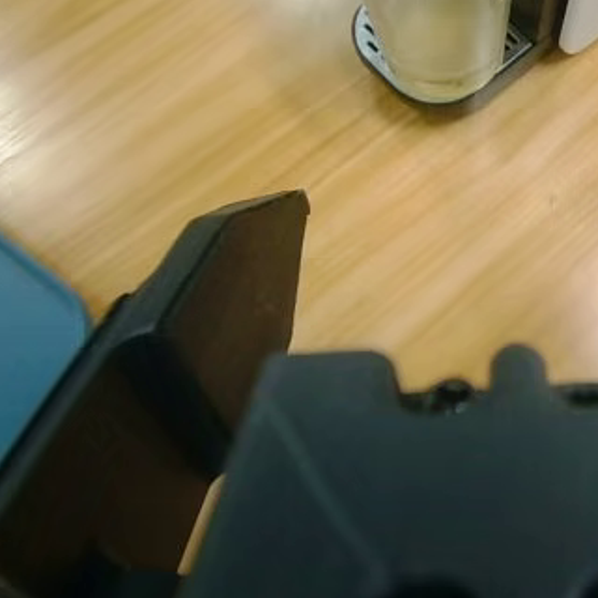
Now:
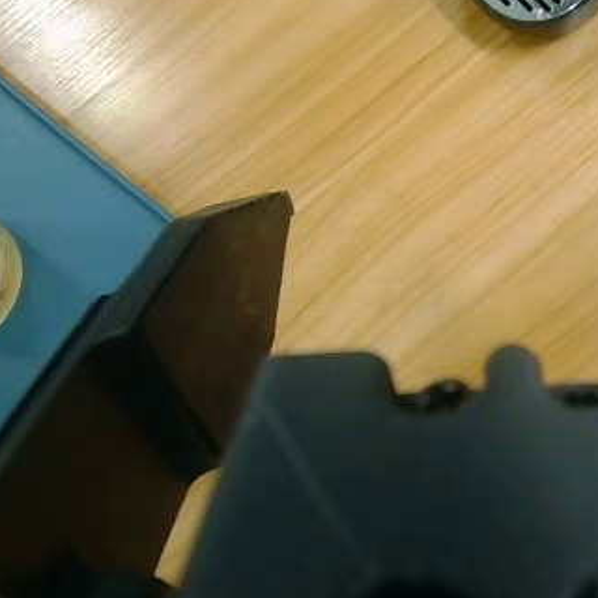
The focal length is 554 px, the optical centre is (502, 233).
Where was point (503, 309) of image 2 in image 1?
[413, 368]
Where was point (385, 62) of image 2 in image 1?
[299, 137]
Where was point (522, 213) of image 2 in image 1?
[430, 276]
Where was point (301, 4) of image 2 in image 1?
[217, 83]
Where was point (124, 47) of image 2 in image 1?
[30, 121]
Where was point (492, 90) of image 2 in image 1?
[401, 163]
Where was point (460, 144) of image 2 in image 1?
[371, 213]
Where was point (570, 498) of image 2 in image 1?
on the gripper
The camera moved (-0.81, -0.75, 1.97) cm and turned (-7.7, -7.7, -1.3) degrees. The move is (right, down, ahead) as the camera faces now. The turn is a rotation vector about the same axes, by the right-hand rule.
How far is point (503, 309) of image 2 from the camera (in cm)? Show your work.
Match in image 1: (413, 368)
Lens distortion: small
Without the rotation = (413, 368) rotated by (7.7, 7.7, 1.3) degrees = (487, 289)
Parallax in y = 289 - 309 = -20 px
Pixels from centre = 289 - 233 = 56 px
Depth = (focal length × move down - pixels from centre × move ahead) / parallax = (554 × (-0.75) - 56 × 1.97) / (-20) = (-415.5 - 110.32) / (-20) = -525.82 / (-20) = 26.3 cm
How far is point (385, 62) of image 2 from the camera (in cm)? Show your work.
Match in image 1: (299, 137)
Lens distortion: small
Without the rotation = (299, 137) rotated by (7.7, 7.7, 1.3) degrees = (378, 60)
Parallax in x = 378 - 385 = -7 px, too small to triangulate
Depth ≈ 28.5 cm
